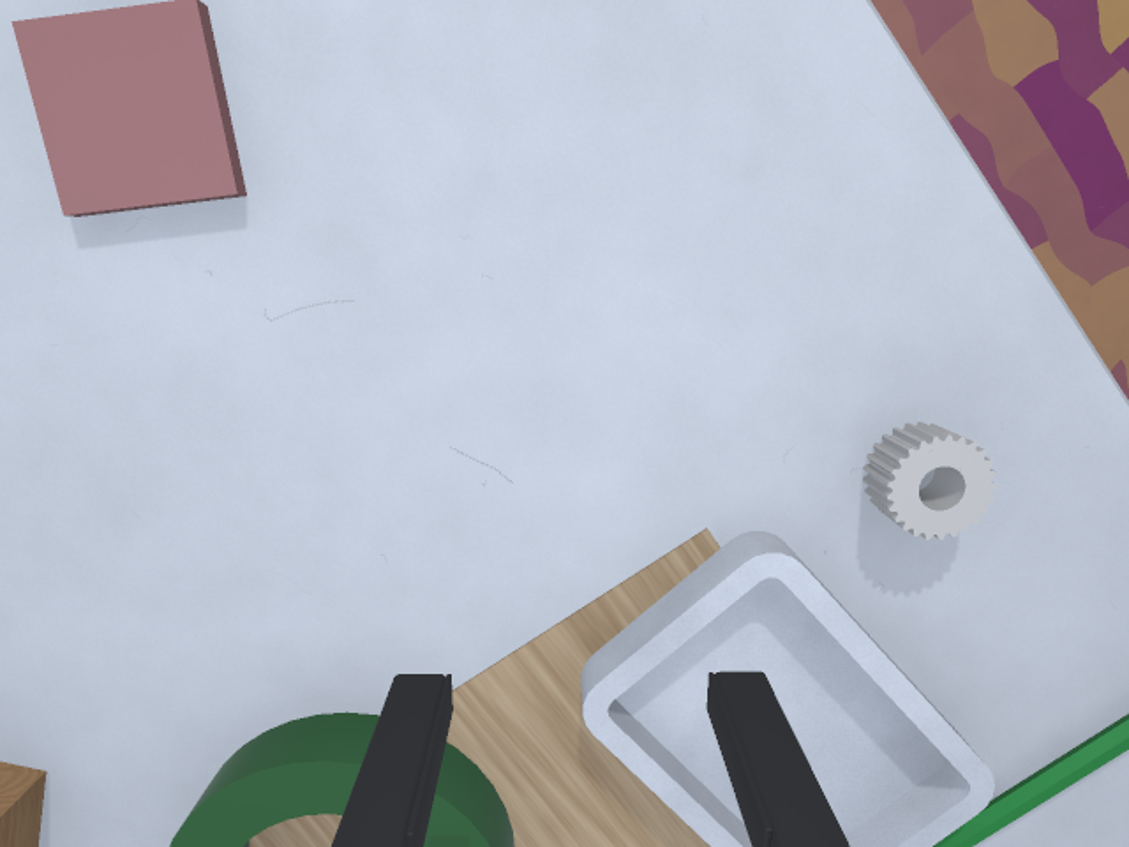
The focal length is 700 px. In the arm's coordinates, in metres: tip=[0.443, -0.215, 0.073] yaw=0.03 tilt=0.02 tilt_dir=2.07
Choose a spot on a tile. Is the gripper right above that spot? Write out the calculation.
Tile: at (131, 106)
Going straight down, the gripper lands at: (573, 546)
Error right in the picture ~ -0.121 m
Error up in the picture ~ 0.131 m
Picture right, in the arm's axes = (cos(yaw), sin(yaw)) = (cos(0.03), sin(0.03)) = (1.000, 0.030)
Picture up, in the arm's axes = (-sin(yaw), cos(yaw)) = (-0.030, 1.000)
Move = error right * picture right + error up * picture up = -0.121 * (1.000, 0.030) + 0.131 * (-0.030, 1.000) = (-0.125, 0.127) m
Target = tip + move = (0.443, -0.215) + (-0.125, 0.127) = (0.318, -0.088) m
Distance to move = sqrt((-0.125)**2 + 0.127**2) = 0.178 m
Lined up (within 0.02 m)? 0.178 >= 0.02, so no
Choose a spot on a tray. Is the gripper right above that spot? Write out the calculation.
Tray: at (812, 687)
Going straight down, the gripper lands at: (573, 546)
Error right in the picture ~ 0.080 m
Error up in the picture ~ -0.048 m
Picture right, in the arm's axes = (cos(yaw), sin(yaw)) = (cos(0.03), sin(0.03)) = (1.000, 0.030)
Picture up, in the arm's axes = (-sin(yaw), cos(yaw)) = (-0.030, 1.000)
Move = error right * picture right + error up * picture up = 0.080 * (1.000, 0.030) + (-0.048) * (-0.030, 1.000) = (0.081, -0.046) m
Target = tip + move = (0.443, -0.215) + (0.081, -0.046) = (0.524, -0.261) m
Distance to move = sqrt(0.081**2 + (-0.046)**2) = 0.093 m
Lined up (within 0.02 m)? 0.093 >= 0.02, so no
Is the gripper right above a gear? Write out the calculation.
Gear: at (946, 487)
Going straight down, the gripper lands at: (573, 546)
Error right in the picture ~ 0.113 m
Error up in the picture ~ 0.023 m
Picture right, in the arm's axes = (cos(yaw), sin(yaw)) = (cos(0.03), sin(0.03)) = (1.000, 0.030)
Picture up, in the arm's axes = (-sin(yaw), cos(yaw)) = (-0.030, 1.000)
Move = error right * picture right + error up * picture up = 0.113 * (1.000, 0.030) + 0.023 * (-0.030, 1.000) = (0.112, 0.026) m
Target = tip + move = (0.443, -0.215) + (0.112, 0.026) = (0.555, -0.189) m
Distance to move = sqrt(0.112**2 + 0.026**2) = 0.115 m
Lined up (within 0.02 m)? 0.115 >= 0.02, so no
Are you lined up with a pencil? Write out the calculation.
Pencil: at (1043, 786)
Going straight down, the gripper lands at: (573, 546)
Error right in the picture ~ 0.161 m
Error up in the picture ~ -0.084 m
Picture right, in the arm's axes = (cos(yaw), sin(yaw)) = (cos(0.03), sin(0.03)) = (1.000, 0.030)
Picture up, in the arm's axes = (-sin(yaw), cos(yaw)) = (-0.030, 1.000)
Move = error right * picture right + error up * picture up = 0.161 * (1.000, 0.030) + (-0.084) * (-0.030, 1.000) = (0.164, -0.079) m
Target = tip + move = (0.443, -0.215) + (0.164, -0.079) = (0.607, -0.294) m
Distance to move = sqrt(0.164**2 + (-0.079)**2) = 0.182 m
Lined up (within 0.02 m)? 0.182 >= 0.02, so no
